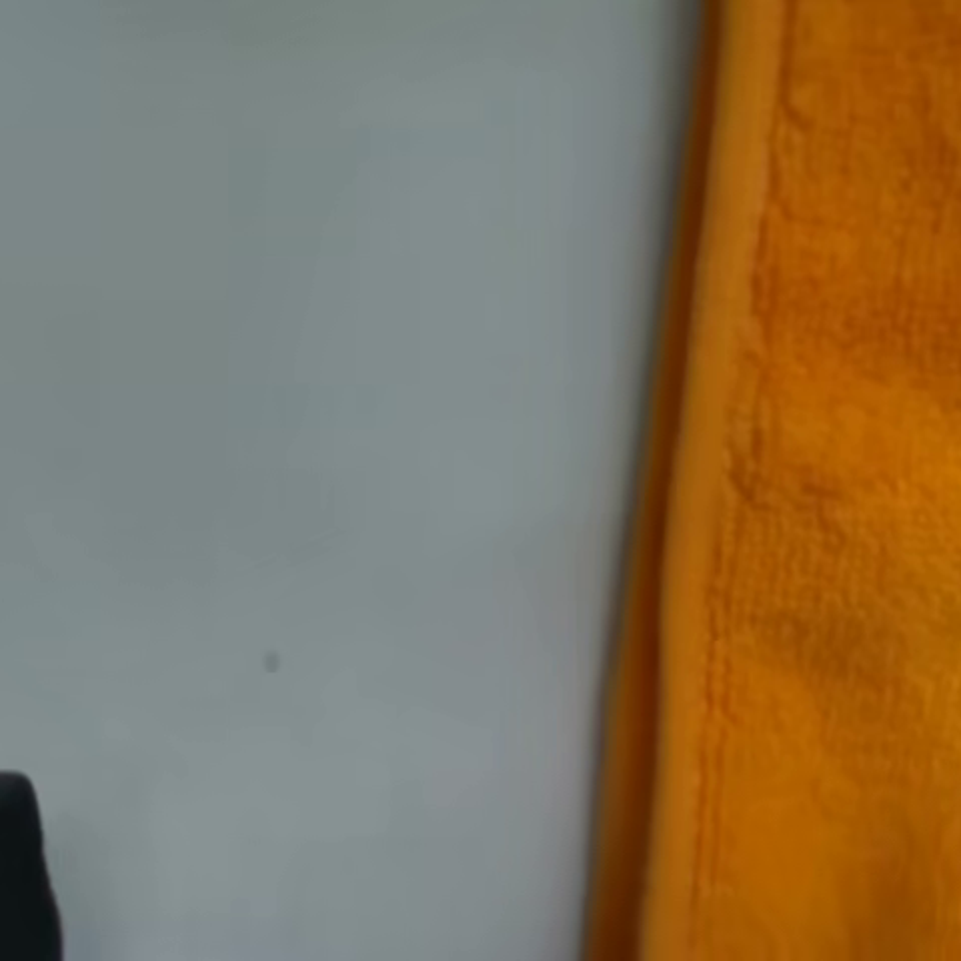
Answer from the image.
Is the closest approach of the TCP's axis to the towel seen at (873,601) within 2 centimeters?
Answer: No.
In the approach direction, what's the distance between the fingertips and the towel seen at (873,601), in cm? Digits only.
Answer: 2.4
